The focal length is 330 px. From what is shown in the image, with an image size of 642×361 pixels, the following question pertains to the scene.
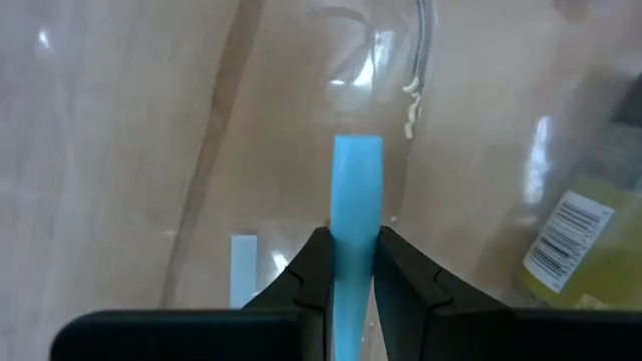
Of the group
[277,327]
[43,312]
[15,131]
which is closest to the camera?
[277,327]

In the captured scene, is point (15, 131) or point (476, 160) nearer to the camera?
point (15, 131)

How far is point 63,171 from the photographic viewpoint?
4.01 inches

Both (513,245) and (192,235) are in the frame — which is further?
(513,245)

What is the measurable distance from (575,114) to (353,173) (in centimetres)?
9.3

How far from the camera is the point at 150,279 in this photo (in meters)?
0.119

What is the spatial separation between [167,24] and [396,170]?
0.086 meters

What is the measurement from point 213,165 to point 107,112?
3.4 centimetres

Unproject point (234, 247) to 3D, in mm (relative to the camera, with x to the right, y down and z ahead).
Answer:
(-33, 23, 119)

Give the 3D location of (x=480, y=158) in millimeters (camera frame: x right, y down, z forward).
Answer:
(59, -9, 121)

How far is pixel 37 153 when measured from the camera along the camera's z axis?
0.099 meters

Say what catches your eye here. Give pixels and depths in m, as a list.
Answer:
- flat light blue bar [357,181]: 0.092 m

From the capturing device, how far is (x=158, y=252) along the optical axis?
4.56 inches

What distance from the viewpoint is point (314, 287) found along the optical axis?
65 millimetres

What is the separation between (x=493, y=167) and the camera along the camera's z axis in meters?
0.123

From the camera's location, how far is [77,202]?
0.106m

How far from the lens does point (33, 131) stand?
9.7cm

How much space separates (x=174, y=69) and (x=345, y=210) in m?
0.066
